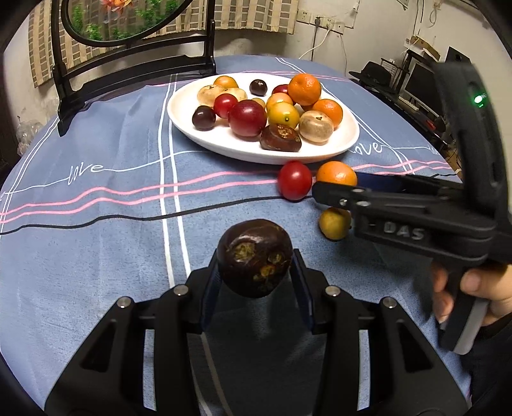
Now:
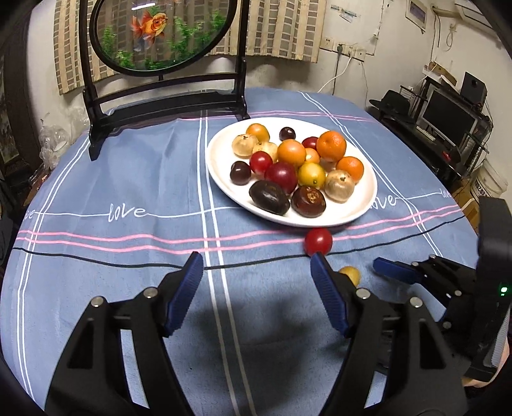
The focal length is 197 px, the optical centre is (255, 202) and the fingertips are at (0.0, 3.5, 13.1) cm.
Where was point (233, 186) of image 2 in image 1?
[196, 131]
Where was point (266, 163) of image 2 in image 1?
[230, 103]
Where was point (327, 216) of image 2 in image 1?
[303, 152]
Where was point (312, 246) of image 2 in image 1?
[287, 182]
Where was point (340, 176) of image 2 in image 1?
[315, 115]
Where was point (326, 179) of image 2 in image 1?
[300, 118]
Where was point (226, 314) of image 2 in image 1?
[183, 270]
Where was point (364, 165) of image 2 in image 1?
[342, 108]
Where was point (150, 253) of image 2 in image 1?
[101, 205]
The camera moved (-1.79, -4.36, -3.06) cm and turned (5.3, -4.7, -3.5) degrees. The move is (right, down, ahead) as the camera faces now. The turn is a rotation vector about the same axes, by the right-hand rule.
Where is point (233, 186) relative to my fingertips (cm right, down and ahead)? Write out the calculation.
Match in image 1: (196, 131)
Lens distortion: too large to triangulate
Estimated depth ~ 24.8 cm
Right of the camera = (x - centre x) * depth / focal length = (233 - 255) * 24.8 / 197 = -2.8 cm
Down from the camera = (y - centre y) * depth / focal length = (186 - 202) * 24.8 / 197 = -2.0 cm
From the fingertips = (right, down, depth) - fingertips = (-2.8, -2.0, 24.8) - (0.0, 3.5, 13.1) = (-2.8, -5.5, 11.7) cm
Between the fingers? no
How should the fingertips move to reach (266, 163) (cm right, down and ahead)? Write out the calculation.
Match in image 1: (230, 103)
Lens distortion: too large to triangulate
Estimated depth ~ 24.0 cm
Right of the camera ~ 1.3 cm
Down from the camera ~ -4.9 cm
From the fingertips = (right, down, depth) - fingertips = (1.3, -4.9, 24.0) - (0.0, 3.5, 13.1) = (1.3, -8.4, 10.9) cm
Between the fingers? no
